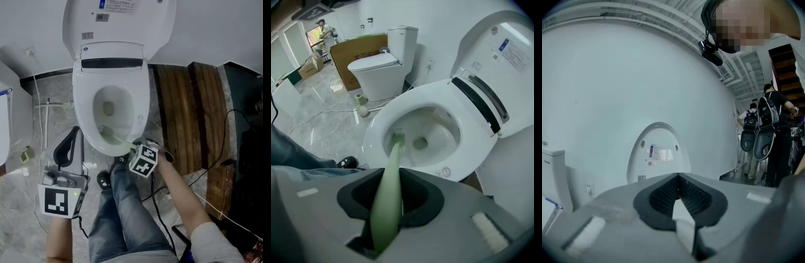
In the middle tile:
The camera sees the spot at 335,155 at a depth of 0.502 metres.
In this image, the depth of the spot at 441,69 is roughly 0.470 metres.
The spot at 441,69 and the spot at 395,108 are 0.557 metres apart.
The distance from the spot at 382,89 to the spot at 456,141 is 0.738 metres.
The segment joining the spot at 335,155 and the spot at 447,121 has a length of 0.842 metres.
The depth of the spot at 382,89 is 0.688 metres.
